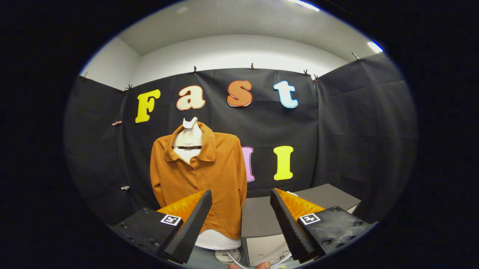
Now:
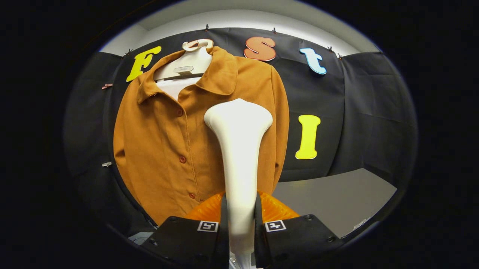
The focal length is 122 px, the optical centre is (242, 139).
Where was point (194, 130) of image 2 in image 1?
[200, 176]
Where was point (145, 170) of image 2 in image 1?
[174, 194]
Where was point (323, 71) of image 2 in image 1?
[295, 103]
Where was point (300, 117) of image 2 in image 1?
[275, 149]
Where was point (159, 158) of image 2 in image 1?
[183, 188]
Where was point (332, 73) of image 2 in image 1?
[304, 102]
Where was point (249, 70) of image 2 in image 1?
[221, 144]
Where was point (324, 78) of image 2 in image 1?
[296, 110]
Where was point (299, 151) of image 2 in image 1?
[277, 174]
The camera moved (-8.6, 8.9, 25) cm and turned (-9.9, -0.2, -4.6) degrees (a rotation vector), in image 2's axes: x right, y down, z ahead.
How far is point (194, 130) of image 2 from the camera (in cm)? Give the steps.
In image 1: (200, 176)
Lens distortion: too large to triangulate
Depth ≈ 20.0 cm
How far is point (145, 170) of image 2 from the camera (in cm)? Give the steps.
In image 1: (174, 194)
Lens distortion: too large to triangulate
Depth ≈ 20.0 cm
